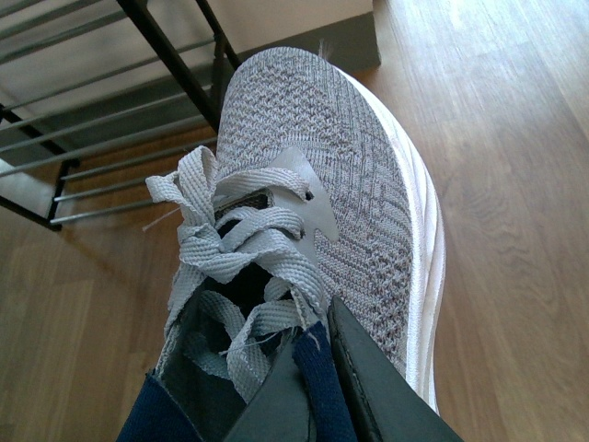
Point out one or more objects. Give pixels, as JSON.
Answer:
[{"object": "rack", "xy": [111, 121]}]

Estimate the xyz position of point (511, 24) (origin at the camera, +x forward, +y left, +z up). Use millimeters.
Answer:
(717, -427, 397)

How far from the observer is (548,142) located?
0.582m

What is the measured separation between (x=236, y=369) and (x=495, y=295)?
1.680ft

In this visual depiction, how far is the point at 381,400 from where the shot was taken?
0.208ft

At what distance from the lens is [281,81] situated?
165mm

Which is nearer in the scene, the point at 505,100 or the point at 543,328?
the point at 543,328

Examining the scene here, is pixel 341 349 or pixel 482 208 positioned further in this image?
pixel 482 208

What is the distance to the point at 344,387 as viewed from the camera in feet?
0.238

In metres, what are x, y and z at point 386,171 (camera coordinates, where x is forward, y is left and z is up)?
(0.134, -0.033, 0.020)

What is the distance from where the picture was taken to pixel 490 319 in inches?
19.56

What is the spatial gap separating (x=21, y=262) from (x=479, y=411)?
97.2 centimetres

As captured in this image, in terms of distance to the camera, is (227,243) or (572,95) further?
(572,95)

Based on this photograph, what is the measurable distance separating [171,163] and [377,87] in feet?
1.547

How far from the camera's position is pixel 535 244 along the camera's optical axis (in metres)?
0.521

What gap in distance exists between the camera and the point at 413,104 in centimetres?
68.2

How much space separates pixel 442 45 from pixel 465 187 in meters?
0.338

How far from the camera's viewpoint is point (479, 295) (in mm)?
514
